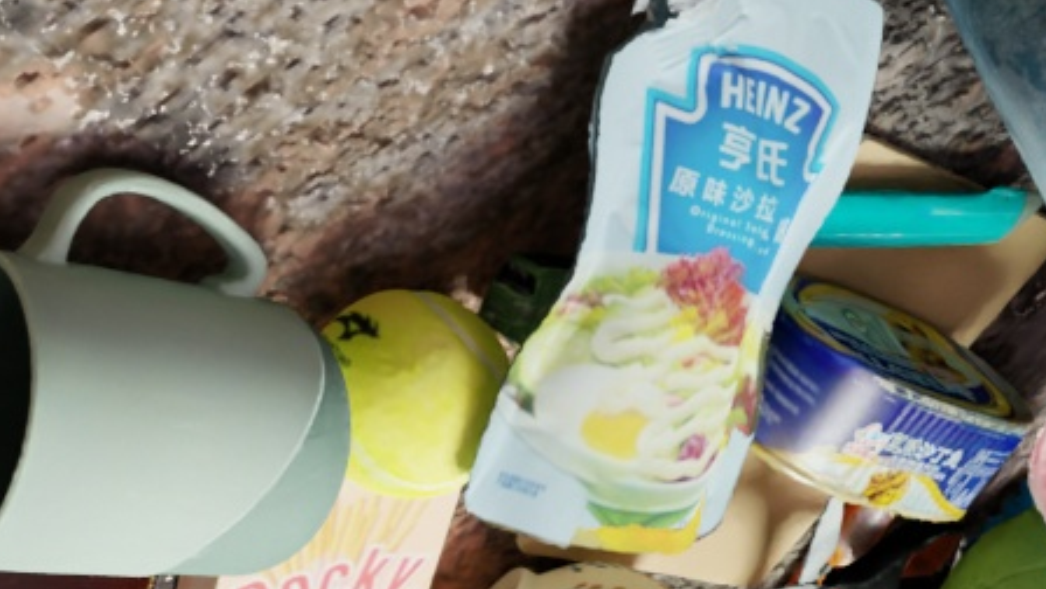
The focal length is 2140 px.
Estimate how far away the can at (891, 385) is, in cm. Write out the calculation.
Endpoints: (768, 343), (1021, 446)
True size ≈ 10.0 cm
Size in the image = sqrt((1021 - 768)^2 + (446 - 343)^2) = 273 px
Depth = focal length * true size / size in the image = 2140 * 10.0 / 273 = 78.4 cm
